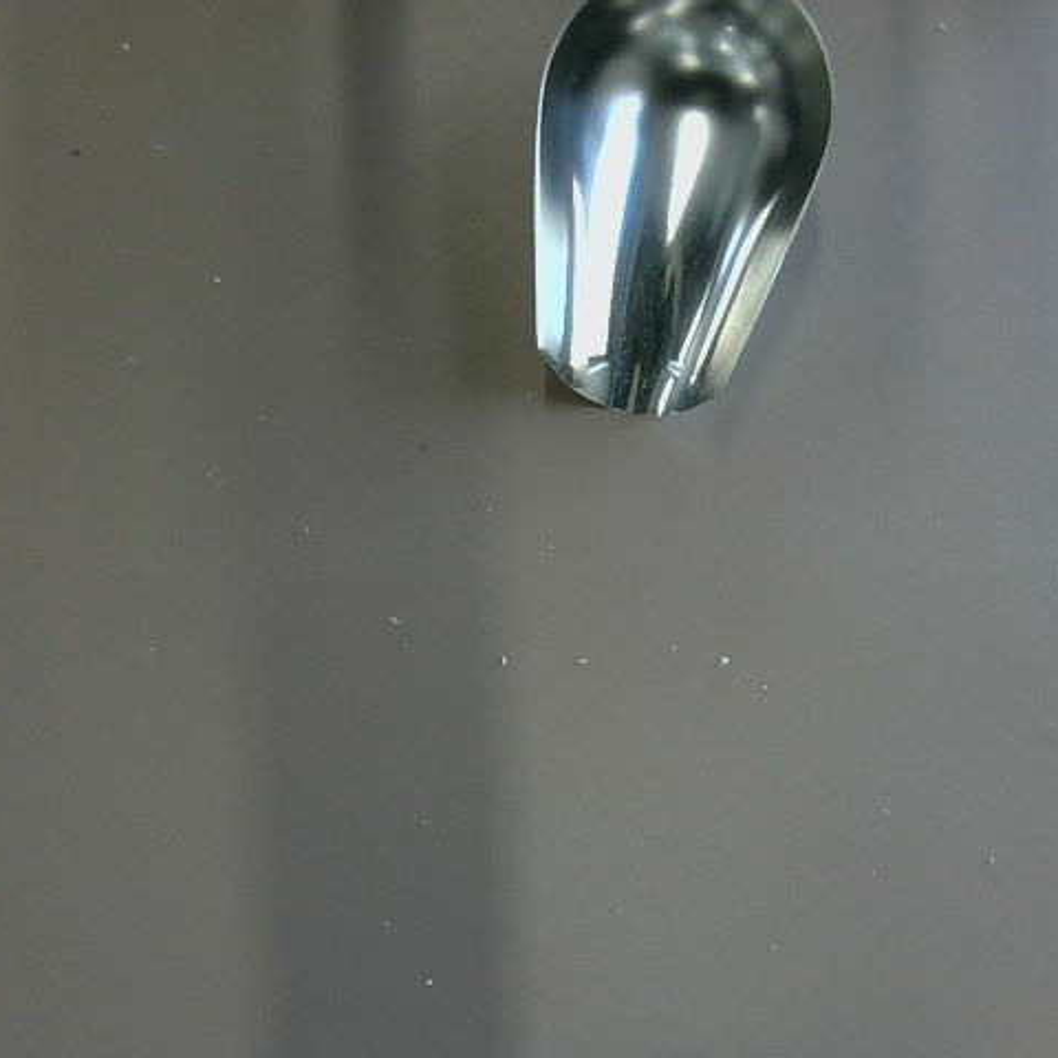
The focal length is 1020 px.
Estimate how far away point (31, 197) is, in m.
0.374
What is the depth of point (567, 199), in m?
0.345
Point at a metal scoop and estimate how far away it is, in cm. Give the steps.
Location: (684, 109)
Edges: (536, 207), (803, 207)
Apparent span = 803 − 536 = 267 px
True span ≈ 9.0 cm
Distance = focal length × true span ÷ apparent span = 1020 × 9.0 ÷ 267 = 34.4 cm
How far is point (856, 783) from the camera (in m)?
0.372
